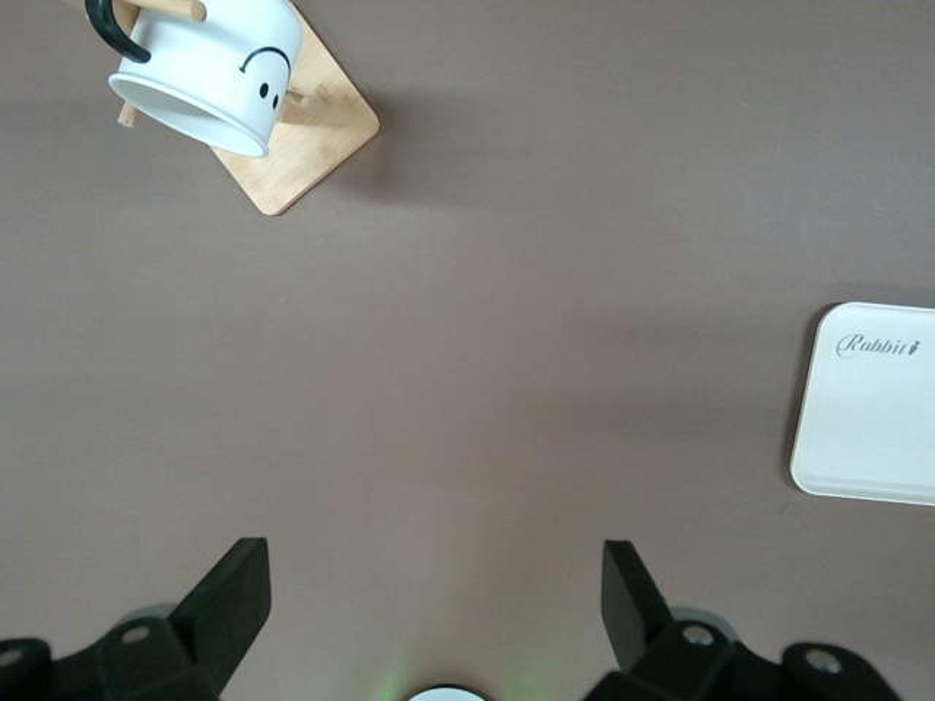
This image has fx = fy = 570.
how far do the fingers have to go forward to get to the black handle
Report lengths in mm.
158 mm or so.

From where this photo was taken, how far away is the cup? Report lengths in mm.
Estimated at 321 mm.

in gripper-cam coordinates, is the black handle an up move or a down move?
Nudge it up.

What side-to-side motion aligns the claw with the black handle? Report lengths in mm.
176 mm left.

Looking at the image, is the cup situated on the gripper's left or right?
For the cup, it's left.

